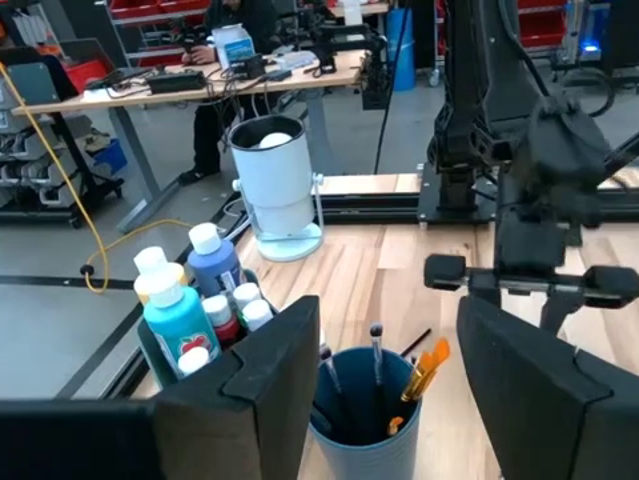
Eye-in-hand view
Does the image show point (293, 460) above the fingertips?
no
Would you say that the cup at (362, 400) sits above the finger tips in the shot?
no
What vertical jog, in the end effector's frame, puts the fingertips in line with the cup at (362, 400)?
down 0.18 metres
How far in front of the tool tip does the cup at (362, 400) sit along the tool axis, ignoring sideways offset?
about 0.18 metres
